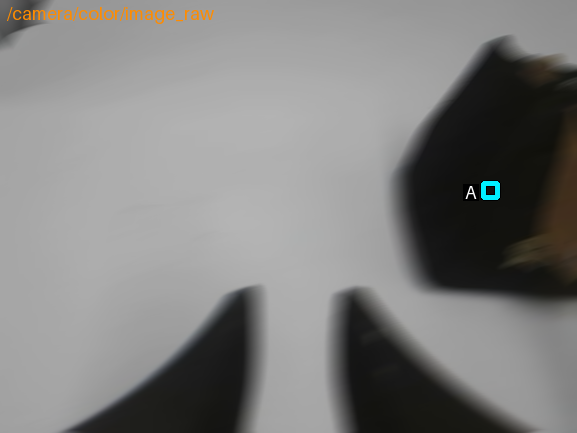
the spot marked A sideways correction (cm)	right 15.7
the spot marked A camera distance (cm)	35.8
